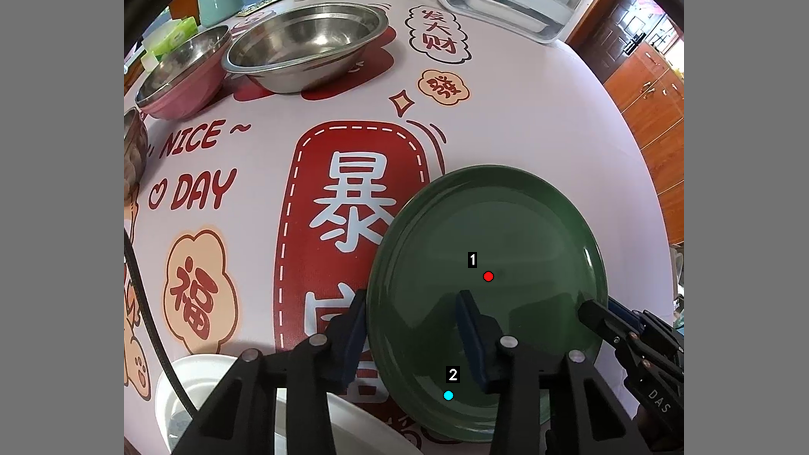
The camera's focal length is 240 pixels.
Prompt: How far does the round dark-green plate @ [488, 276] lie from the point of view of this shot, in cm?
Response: Approximately 13.2 centimeters

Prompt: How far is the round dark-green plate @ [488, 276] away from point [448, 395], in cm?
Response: Approximately 7.5 centimeters

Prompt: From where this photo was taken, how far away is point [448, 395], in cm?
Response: Approximately 10.6 centimeters

